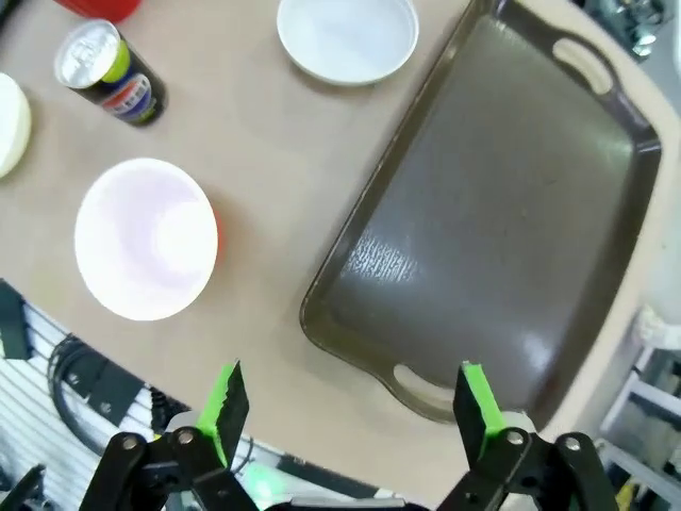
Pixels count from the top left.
| the point at (414, 192) depth (from camera) (centimeters) | 32.8 |
| depth reading for the point at (194, 167) (centimeters) | 31.1 |
| depth reading for the point at (461, 274) (centimeters) | 34.1 |
| the point at (452, 217) camera distance (centimeters) | 33.4 |
| the point at (511, 265) camera range (centimeters) | 34.5 |
| camera range to the point at (582, 45) (centimeters) | 30.4 |
